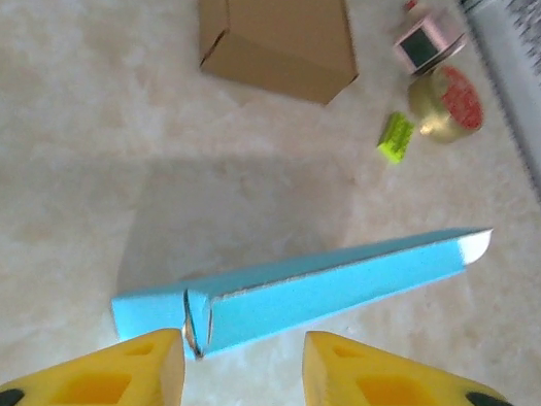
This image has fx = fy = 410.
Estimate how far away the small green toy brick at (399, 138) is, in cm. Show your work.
Physical size: about 3.3 cm
Edge pixels: (384, 132), (409, 142)
Size in pixels = sqrt((409 - 384)^2 + (142 - 132)^2) = 27 px
Distance from the camera = focal length * physical size / size in pixels = 410 * 3.3 / 27 = 50.1 cm
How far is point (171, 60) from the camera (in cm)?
36.6
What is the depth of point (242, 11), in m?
0.35
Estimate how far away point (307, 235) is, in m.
0.38
